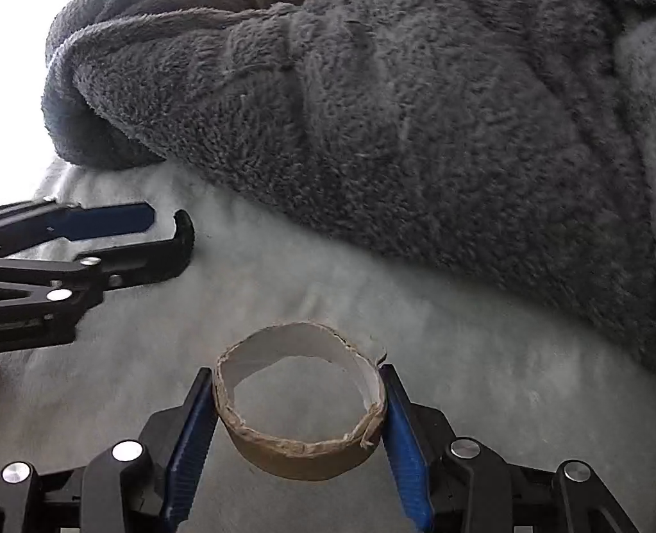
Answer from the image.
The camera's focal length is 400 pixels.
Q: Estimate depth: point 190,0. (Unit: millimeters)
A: 284mm
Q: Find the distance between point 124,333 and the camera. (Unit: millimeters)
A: 175mm
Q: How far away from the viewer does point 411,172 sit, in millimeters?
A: 153mm
